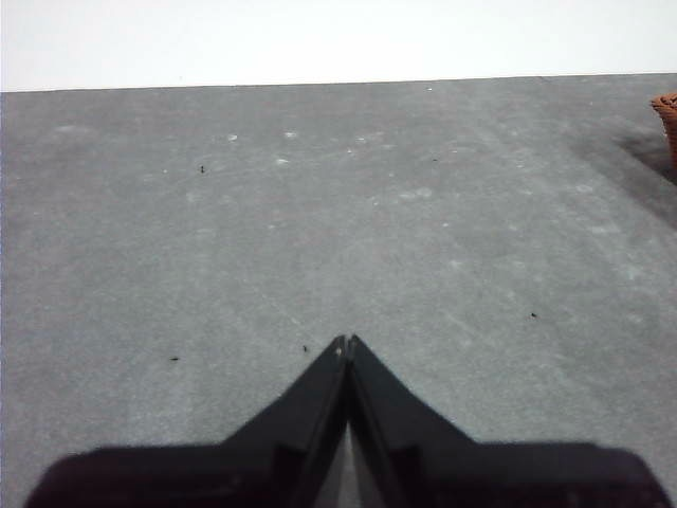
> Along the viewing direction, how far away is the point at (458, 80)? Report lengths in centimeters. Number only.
72.7
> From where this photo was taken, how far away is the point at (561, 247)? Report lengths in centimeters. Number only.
37.0
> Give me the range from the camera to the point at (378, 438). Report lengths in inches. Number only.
3.2
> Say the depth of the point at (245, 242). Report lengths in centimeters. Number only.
36.4
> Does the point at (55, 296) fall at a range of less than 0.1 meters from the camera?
No.
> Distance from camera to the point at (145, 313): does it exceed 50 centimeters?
No.
